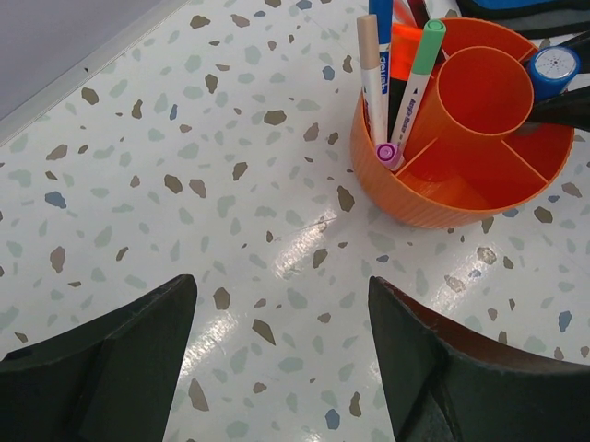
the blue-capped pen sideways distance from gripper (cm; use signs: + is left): -6.1
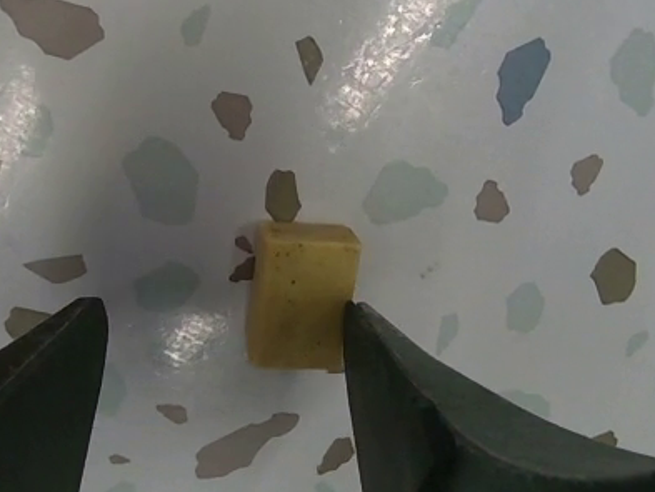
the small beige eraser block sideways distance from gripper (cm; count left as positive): -1.9
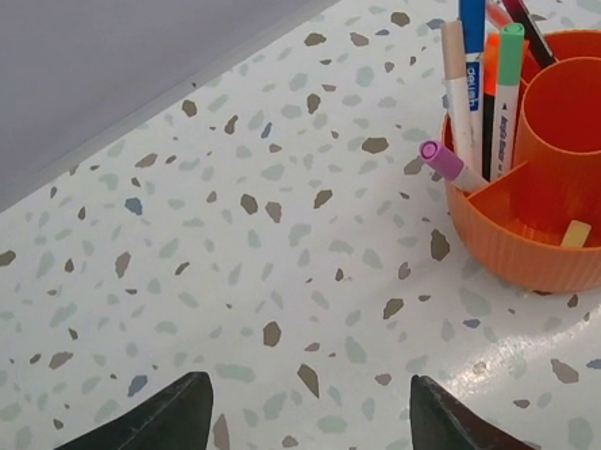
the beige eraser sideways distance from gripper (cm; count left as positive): -15.8
